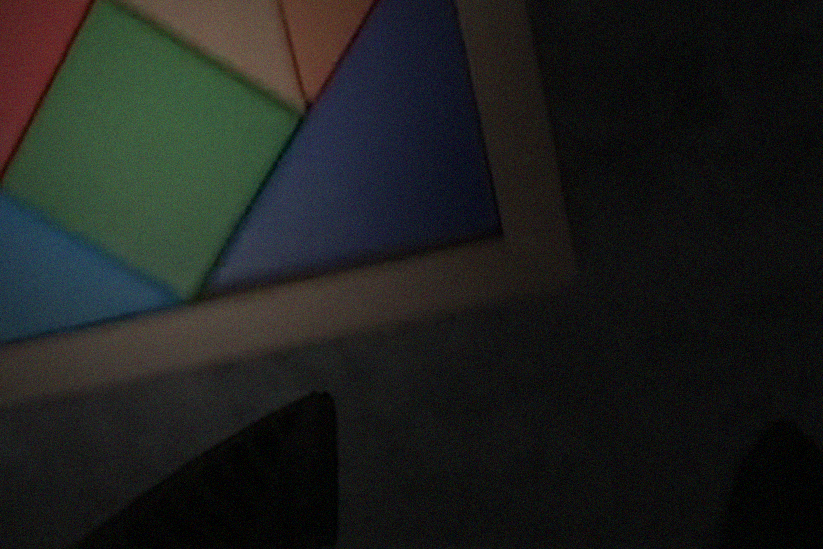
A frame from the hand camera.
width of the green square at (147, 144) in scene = 1.5 inches.
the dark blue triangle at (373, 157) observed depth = 6.7 inches.
